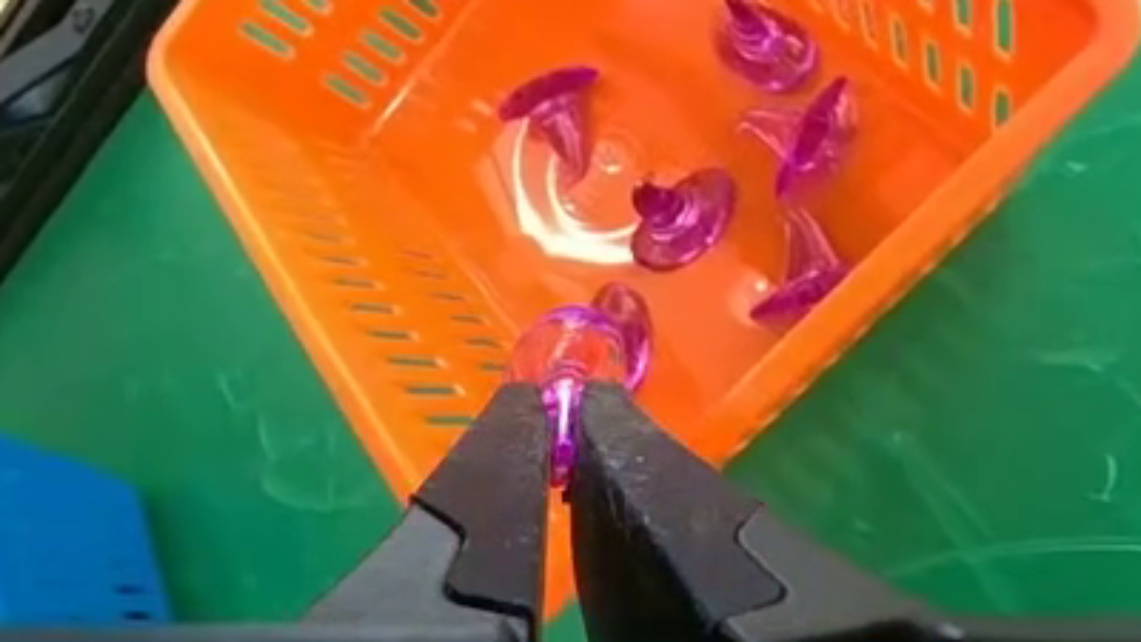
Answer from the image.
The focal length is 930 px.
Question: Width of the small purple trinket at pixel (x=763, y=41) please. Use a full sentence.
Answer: The small purple trinket at pixel (x=763, y=41) is roughly 0.6 in across.

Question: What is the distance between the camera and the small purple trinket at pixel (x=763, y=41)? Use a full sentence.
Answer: From where the picture was taken, the small purple trinket at pixel (x=763, y=41) is about 7.1 in away.

